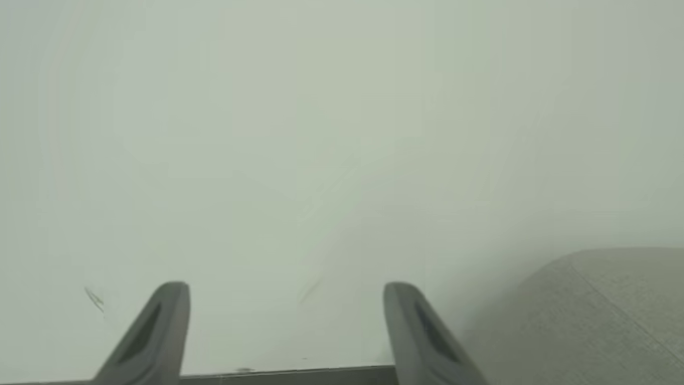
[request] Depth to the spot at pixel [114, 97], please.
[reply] 0.415 metres
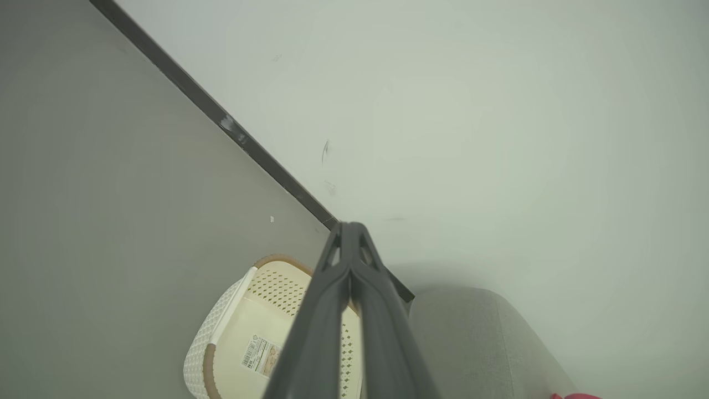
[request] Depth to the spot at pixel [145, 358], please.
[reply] 0.354 metres
